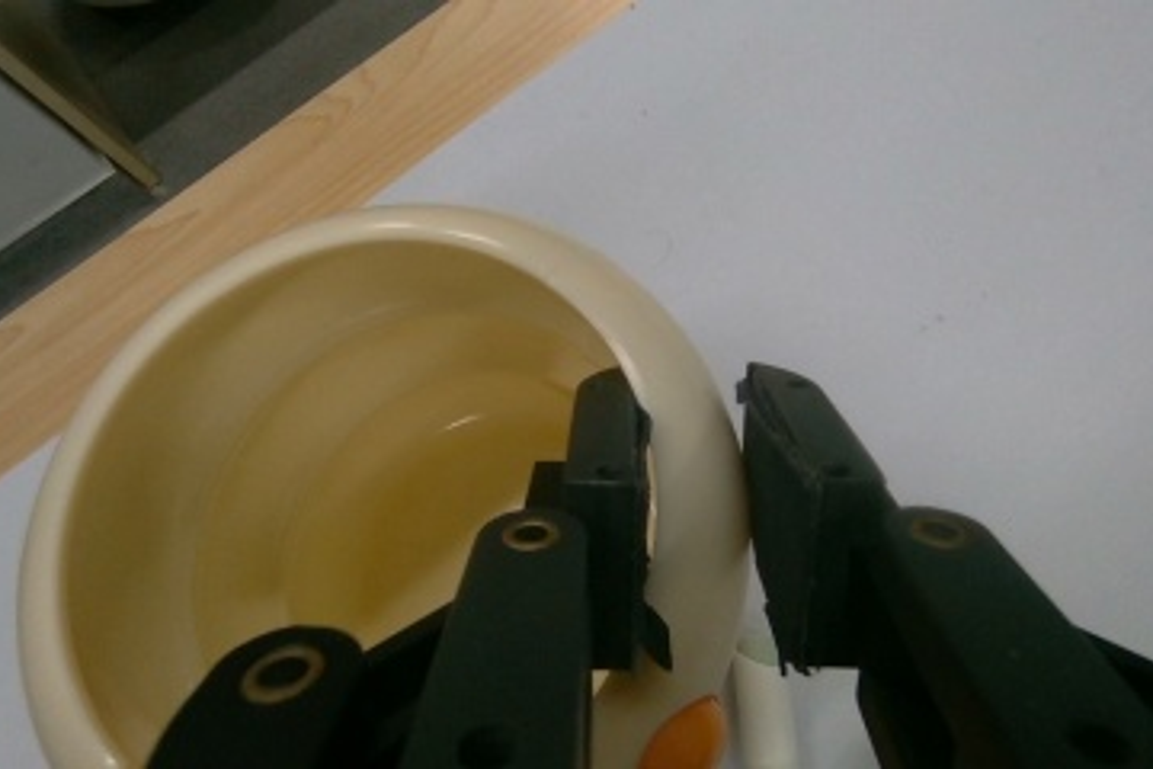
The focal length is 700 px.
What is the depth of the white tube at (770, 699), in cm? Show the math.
Real size ≈ 1.2 cm
Edge pixels: (738, 702), (789, 698)
Size in the image = √((789 − 738)² + (702 − 698)²) = 51 px
Distance = focal length × real size / size in the image = 700 × 1.2 / 51 = 16.5 cm
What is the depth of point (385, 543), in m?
0.169
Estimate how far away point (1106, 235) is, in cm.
20.2
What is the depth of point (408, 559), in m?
0.170
